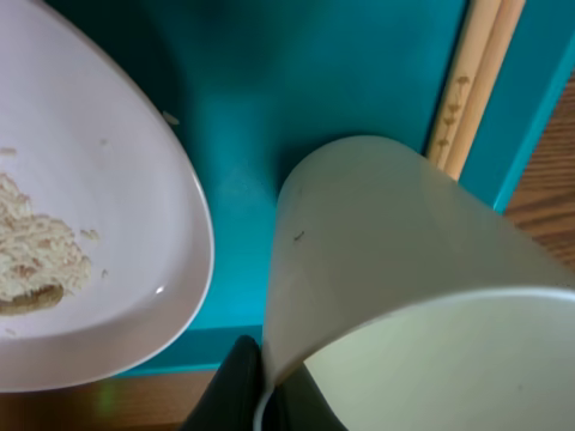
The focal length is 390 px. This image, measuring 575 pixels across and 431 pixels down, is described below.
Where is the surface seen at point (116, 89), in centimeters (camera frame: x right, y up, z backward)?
(-4.6, 3.4, -10.3)

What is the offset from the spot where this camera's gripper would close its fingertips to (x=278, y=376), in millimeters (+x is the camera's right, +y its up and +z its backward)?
(5, 5, 25)

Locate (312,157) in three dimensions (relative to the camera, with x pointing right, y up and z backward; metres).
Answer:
(0.008, 0.020, -0.136)

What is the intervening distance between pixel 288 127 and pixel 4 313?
13.8cm

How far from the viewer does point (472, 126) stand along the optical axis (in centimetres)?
13.6

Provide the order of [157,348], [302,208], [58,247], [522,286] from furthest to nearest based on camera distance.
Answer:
[157,348]
[58,247]
[302,208]
[522,286]

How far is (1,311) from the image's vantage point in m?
0.152

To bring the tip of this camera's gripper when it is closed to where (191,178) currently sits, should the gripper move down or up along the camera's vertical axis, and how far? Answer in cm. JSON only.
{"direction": "up", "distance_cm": 4.5}

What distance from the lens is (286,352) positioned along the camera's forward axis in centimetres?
7.1

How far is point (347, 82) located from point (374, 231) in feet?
0.199

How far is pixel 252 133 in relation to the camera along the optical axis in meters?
0.131

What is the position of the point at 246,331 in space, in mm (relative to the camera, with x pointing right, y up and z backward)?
(-22, -60, -200)

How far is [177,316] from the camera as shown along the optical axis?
0.161 meters

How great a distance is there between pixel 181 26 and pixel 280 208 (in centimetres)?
6.3

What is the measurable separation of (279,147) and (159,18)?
0.178 feet

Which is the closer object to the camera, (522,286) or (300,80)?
(522,286)

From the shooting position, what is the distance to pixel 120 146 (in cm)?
11.7

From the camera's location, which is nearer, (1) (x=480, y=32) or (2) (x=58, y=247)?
(1) (x=480, y=32)

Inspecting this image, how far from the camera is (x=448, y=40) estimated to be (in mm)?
120

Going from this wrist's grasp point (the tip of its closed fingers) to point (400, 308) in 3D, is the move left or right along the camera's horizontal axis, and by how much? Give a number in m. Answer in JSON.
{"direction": "right", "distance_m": 0.025}

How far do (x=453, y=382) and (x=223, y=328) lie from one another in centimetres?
11.6

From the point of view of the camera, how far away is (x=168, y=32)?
0.353 ft

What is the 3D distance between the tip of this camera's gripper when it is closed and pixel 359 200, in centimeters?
4.5

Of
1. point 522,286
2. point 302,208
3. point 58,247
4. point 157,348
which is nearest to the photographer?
point 522,286

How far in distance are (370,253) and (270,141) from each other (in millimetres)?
69

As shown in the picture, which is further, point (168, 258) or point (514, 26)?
point (168, 258)

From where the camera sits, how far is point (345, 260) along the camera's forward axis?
0.260 ft
